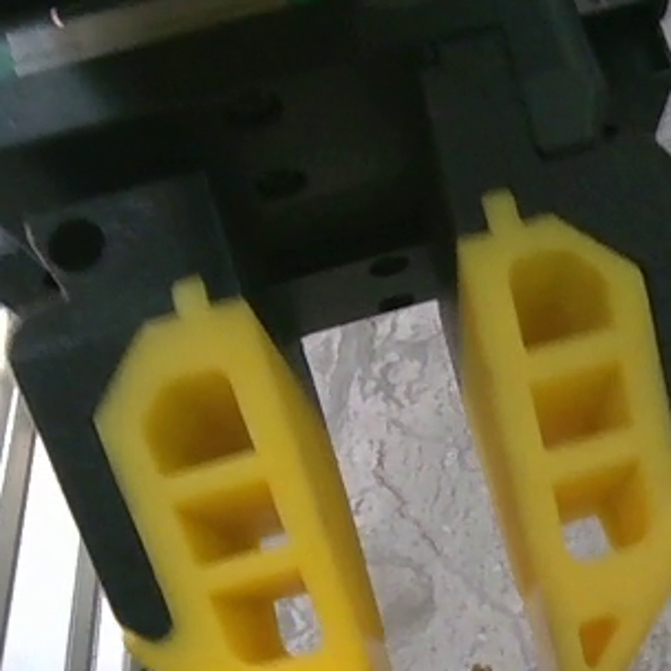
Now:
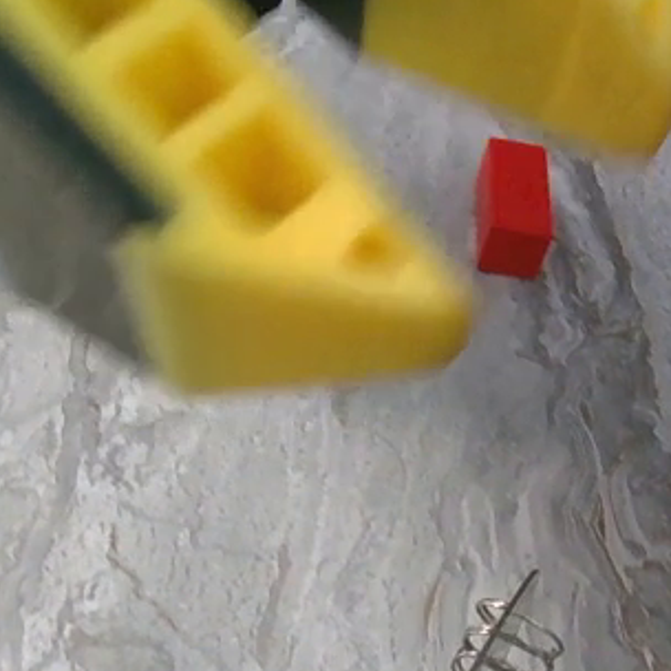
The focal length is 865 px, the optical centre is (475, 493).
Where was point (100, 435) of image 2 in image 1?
[374, 352]
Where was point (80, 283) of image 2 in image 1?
moved
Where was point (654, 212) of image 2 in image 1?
out of view
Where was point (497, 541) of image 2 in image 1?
out of view
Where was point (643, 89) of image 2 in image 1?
out of view
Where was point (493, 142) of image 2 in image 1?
out of view
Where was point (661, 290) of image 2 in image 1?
out of view
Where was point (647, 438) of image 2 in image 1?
out of view
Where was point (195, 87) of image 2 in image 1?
moved
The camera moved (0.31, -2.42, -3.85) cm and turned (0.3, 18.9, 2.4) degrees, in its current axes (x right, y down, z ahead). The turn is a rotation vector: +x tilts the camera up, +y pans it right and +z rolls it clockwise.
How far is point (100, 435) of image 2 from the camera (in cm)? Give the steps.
Match in image 1: (374, 352)
Lens distortion: small
With the camera's turn undone = (374, 352) rotated by (-0.3, -18.9, -2.4) degrees = (55, 354)
Parallax in y = 354 - 435 = -81 px
Pixels from centre = 354 - 493 = -139 px
Depth = (focal length * move down - pixels from centre * move ahead) / parallax = (865 * (-2.42) - (-139) * (-3.85)) / (-81) = (-2093.3 - 535.15) / (-81) = -2628.45 / (-81) = 32.4 cm
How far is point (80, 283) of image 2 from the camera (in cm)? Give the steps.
Match in image 1: it moved, so can't triangulate
Depth by eye: about 9.9 cm
